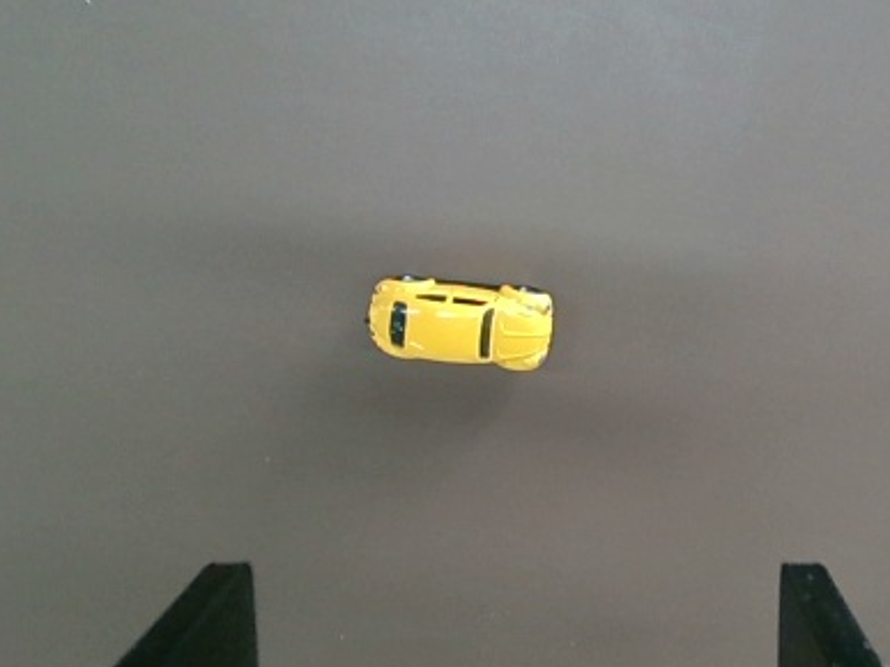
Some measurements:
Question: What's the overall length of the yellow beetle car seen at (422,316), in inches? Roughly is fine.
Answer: 4

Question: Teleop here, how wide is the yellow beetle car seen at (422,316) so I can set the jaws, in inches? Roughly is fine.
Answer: 2

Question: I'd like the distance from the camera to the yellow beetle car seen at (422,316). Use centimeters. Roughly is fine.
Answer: 50

